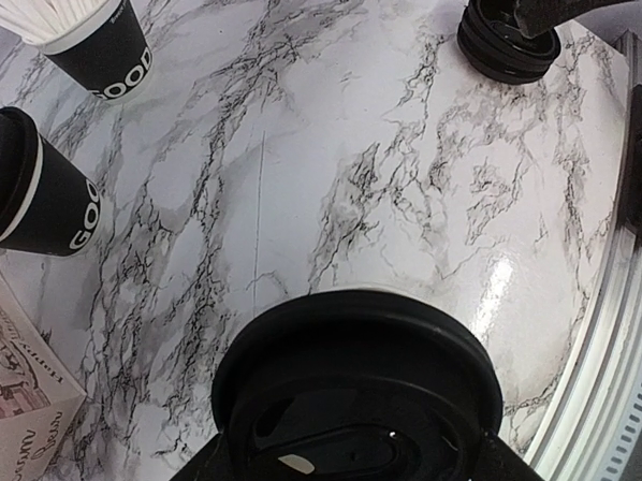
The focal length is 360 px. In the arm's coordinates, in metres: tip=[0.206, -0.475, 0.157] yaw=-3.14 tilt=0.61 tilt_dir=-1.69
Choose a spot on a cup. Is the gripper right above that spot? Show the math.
Cup: pixel (103, 53)
Going straight down, the gripper lands at: (353, 453)
Offset right in the picture: about -0.175 m
Offset up in the picture: about 0.227 m
Picture right, in the arm's axes = (cos(yaw), sin(yaw)) = (cos(-3.14), sin(-3.14)) = (-1.000, -0.002)
Picture up, in the arm's axes = (-sin(yaw), cos(yaw)) = (0.002, -1.000)
Move = offset right * picture right + offset up * picture up = -0.175 * (-1.000, -0.002) + 0.227 * (0.002, -1.000) = (0.175, -0.227) m
Goal = tip + move = (0.206, -0.475) + (0.175, -0.227) = (0.381, -0.702) m
Distance to move = sqrt(0.175^2 + (-0.227)^2) = 0.287 m
Lined up (within 0.02 m)? 0.287 >= 0.02, so no
